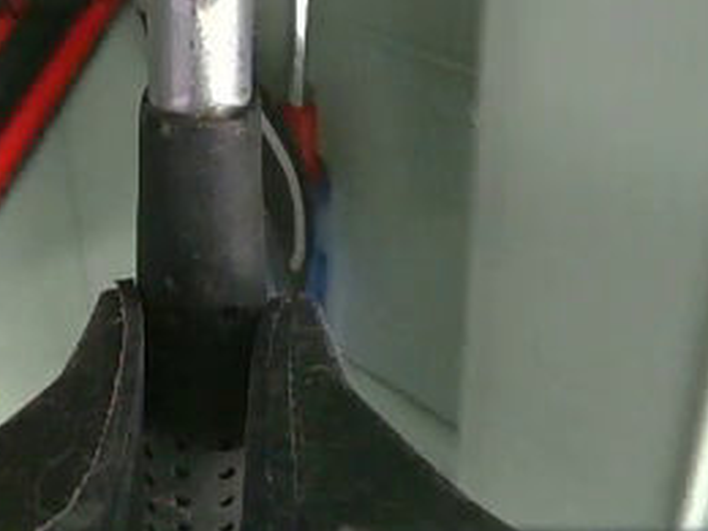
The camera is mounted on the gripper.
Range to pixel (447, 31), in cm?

25.0 centimetres

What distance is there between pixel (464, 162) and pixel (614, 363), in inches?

4.7 inches

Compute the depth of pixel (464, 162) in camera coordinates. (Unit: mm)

269 millimetres

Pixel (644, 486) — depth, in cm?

16.1 centimetres

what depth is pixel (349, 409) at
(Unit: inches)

3.9 inches

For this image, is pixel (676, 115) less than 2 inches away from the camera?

no

